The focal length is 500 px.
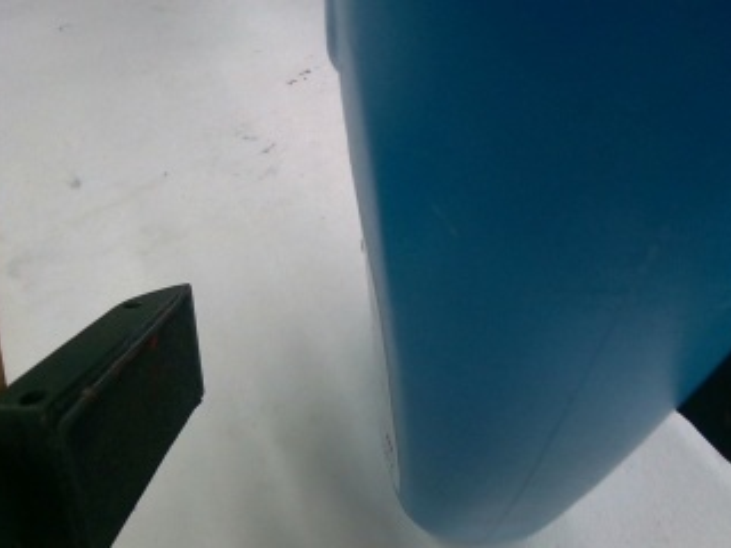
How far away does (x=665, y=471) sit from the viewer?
14.4cm

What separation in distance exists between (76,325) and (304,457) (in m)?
0.101

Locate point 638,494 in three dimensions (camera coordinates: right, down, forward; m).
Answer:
(0.079, 0.064, 0.140)

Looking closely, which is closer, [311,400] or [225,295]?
[311,400]

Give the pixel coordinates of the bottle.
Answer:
[608,229]

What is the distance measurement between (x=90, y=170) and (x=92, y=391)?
204 millimetres

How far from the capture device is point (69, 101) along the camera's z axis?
267 mm

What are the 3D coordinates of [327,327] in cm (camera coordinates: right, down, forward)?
(-1.3, 1.9, 17.8)

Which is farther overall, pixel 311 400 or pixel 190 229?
pixel 190 229

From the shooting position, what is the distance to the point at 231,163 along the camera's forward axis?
23.1cm

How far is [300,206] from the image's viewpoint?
213 millimetres

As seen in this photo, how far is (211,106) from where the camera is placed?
0.256 meters

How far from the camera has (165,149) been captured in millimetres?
239

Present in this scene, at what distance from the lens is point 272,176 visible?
8.82 inches

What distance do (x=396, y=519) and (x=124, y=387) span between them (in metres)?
0.098

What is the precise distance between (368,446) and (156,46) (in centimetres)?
26.3

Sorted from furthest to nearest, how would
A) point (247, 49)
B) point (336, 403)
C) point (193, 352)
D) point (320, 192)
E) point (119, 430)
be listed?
point (247, 49) > point (320, 192) > point (336, 403) > point (193, 352) > point (119, 430)

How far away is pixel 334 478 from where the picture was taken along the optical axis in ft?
0.488
